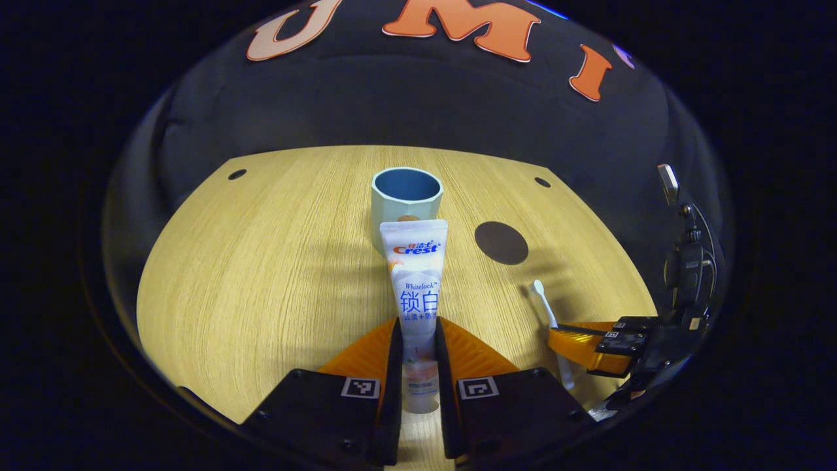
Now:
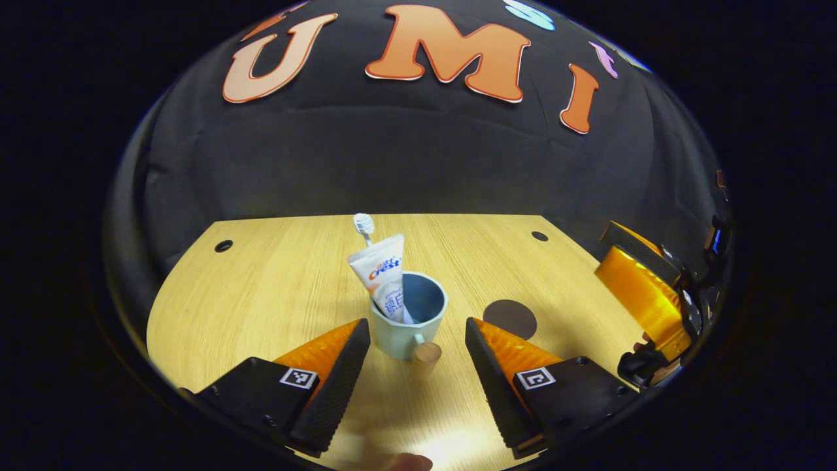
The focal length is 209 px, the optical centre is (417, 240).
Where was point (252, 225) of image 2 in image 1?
[265, 157]
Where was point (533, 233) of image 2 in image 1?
[536, 178]
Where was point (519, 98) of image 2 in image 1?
[527, 59]
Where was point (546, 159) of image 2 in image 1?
[554, 114]
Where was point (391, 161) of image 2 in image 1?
[401, 100]
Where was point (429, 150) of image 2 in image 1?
[438, 92]
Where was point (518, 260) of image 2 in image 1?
[516, 196]
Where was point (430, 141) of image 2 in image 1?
[439, 85]
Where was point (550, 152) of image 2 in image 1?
[558, 108]
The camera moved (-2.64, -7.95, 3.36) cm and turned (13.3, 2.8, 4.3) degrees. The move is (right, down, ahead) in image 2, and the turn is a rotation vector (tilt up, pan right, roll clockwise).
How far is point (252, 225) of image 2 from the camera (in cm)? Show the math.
Same point in image 1: (265, 157)
Lens distortion: too large to triangulate
Estimated depth ≈ 45.8 cm
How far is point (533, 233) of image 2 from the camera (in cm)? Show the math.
Same point in image 1: (536, 178)
Lens distortion: too large to triangulate
Estimated depth ≈ 57.8 cm
